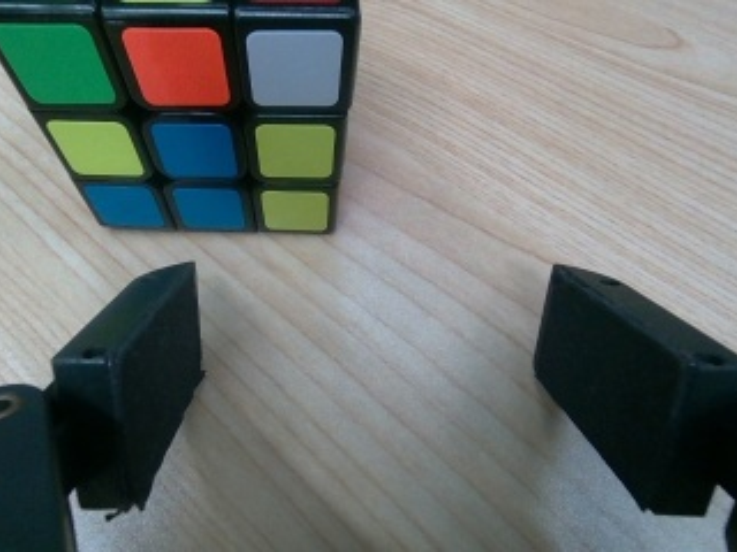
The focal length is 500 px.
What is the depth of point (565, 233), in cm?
11.9
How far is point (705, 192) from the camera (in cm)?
12.5
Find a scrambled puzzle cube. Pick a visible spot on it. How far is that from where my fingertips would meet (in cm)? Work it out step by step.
Where the fingertips would meet: at (358, 304), depth: about 11.2 cm
Scrambled puzzle cube: at (185, 95), depth: about 8.3 cm
Ahead = object depth - fingertip depth = 8.3 - 11.2 = -2.9 cm
Right of the fingertips: about -3.1 cm
Down from the fingertips: about -3.6 cm
Total distance = sqrt(ahead^2 + right^2 + down^2) = sqrt((-2.9)^2 + (-3.1)^2 + (-3.6)^2) = 5.6 cm
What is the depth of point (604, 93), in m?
0.142
